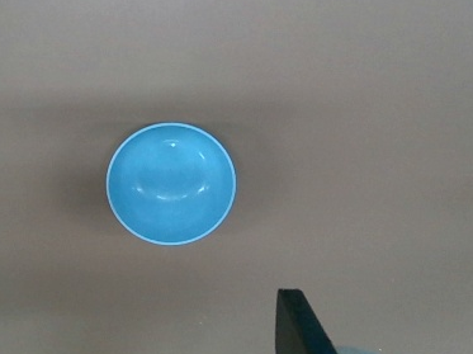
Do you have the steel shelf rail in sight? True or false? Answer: false
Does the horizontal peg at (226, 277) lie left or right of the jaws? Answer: not found
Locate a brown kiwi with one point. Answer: brown kiwi not visible
